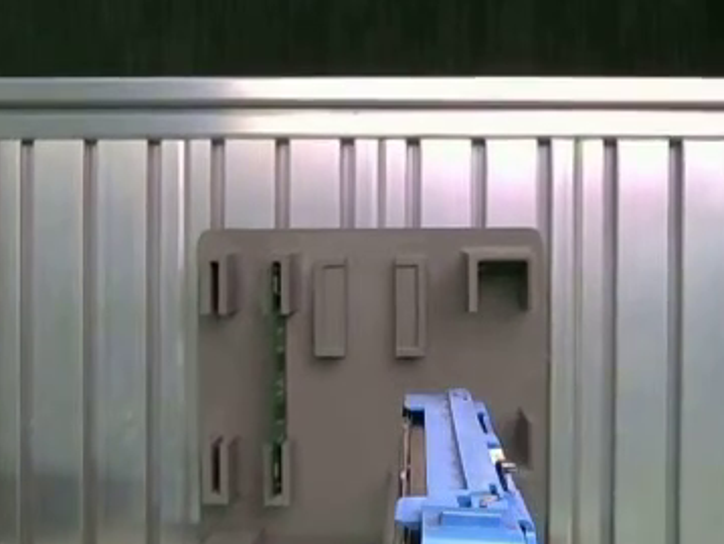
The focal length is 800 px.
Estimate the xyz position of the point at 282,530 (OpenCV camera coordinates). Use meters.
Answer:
(-0.047, 0.155, 0.487)

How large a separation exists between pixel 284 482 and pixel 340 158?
0.635ft

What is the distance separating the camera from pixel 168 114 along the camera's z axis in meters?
0.49

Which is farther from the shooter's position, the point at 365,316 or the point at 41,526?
the point at 41,526

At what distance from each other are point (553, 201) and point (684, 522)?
0.21 meters

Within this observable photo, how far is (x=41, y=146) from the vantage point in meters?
0.50

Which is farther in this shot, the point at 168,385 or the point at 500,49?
the point at 500,49

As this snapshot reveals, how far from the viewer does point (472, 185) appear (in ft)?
1.59

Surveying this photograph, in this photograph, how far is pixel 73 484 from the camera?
509 millimetres

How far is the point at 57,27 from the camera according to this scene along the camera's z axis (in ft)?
4.43

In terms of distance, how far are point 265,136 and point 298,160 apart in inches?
0.97

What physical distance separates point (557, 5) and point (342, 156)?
93.7 centimetres

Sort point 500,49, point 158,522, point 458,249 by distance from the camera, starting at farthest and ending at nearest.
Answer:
point 500,49 > point 158,522 > point 458,249

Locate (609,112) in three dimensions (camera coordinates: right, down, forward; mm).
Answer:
(151, -97, 476)

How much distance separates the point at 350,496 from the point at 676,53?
1066 mm

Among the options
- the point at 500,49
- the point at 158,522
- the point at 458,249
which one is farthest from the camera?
the point at 500,49

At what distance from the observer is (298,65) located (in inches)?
52.03

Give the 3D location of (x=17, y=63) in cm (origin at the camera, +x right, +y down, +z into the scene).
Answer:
(-57.6, -34.9, 135.9)

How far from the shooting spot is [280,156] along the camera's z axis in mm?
492

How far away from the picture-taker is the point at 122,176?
19.65 inches

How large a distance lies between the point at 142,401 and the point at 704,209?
1.195 ft

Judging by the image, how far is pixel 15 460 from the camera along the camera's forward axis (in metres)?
0.51
